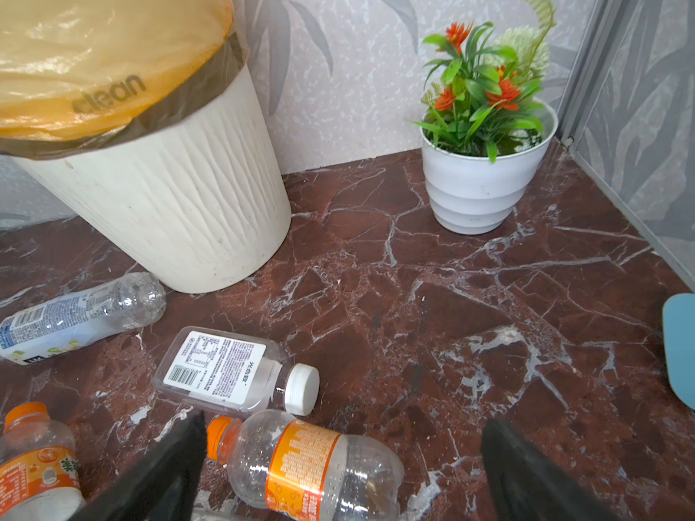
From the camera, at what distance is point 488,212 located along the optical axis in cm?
33.0

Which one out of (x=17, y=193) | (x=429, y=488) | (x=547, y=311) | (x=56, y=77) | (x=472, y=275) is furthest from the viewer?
(x=17, y=193)

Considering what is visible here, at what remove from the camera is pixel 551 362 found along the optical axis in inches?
10.61

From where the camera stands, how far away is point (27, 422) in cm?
27.1

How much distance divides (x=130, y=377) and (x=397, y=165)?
1.493 feet

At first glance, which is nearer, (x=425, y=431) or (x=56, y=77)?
(x=56, y=77)

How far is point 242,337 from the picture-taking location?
294mm

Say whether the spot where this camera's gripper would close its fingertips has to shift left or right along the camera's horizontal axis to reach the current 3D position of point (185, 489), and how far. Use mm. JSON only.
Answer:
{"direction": "left", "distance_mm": 42}

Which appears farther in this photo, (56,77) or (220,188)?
(220,188)

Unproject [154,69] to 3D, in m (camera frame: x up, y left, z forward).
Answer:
(0.133, 0.144, 0.215)

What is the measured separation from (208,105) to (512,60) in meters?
0.260

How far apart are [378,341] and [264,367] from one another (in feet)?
0.382

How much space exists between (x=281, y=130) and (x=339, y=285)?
29.2 centimetres

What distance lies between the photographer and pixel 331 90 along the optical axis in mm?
459

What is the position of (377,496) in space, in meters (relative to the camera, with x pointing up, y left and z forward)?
(-0.145, -0.020, 0.192)

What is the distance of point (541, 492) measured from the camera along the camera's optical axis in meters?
0.067

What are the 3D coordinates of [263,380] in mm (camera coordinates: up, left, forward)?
(-100, 75, 259)

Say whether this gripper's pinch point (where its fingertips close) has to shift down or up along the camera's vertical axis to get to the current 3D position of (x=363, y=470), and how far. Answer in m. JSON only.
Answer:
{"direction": "down", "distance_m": 0.082}

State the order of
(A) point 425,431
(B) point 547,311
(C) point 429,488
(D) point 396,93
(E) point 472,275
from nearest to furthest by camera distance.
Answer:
1. (C) point 429,488
2. (A) point 425,431
3. (B) point 547,311
4. (E) point 472,275
5. (D) point 396,93

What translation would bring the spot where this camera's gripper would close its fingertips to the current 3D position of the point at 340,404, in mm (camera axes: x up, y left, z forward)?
(-77, 3, 184)

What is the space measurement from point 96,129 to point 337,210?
0.286m

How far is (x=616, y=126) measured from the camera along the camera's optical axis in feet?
1.379

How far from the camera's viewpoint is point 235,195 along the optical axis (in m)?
0.319

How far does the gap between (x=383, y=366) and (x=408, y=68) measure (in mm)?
400

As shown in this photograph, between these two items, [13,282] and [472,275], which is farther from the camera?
[13,282]

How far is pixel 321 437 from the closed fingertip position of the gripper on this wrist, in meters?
0.143

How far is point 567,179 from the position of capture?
0.402 meters
